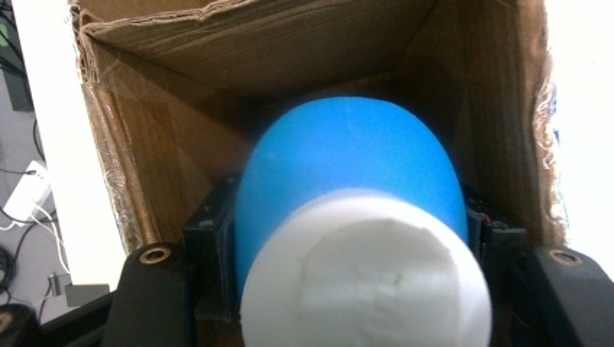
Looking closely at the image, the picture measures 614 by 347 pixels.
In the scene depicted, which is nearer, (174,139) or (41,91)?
(174,139)

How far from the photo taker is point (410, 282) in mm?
55

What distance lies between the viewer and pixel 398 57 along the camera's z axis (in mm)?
175

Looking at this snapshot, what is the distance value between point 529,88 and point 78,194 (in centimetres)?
33.7

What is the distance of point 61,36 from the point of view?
0.270 metres

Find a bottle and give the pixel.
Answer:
(348, 217)

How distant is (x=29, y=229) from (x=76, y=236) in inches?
42.63

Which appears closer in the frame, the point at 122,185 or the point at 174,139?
the point at 122,185

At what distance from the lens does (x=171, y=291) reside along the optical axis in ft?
0.195

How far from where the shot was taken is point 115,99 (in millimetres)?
77

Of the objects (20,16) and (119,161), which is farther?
(20,16)

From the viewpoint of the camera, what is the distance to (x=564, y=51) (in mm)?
205

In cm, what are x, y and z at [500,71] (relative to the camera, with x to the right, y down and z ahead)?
(4.6, -2.4, 7.4)

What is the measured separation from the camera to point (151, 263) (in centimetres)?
6.6

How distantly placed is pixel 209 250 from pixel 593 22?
270 mm

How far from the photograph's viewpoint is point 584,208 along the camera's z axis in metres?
0.212

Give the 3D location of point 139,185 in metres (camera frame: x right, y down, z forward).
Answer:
(-0.044, 0.003, 0.082)

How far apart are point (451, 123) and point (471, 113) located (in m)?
0.020
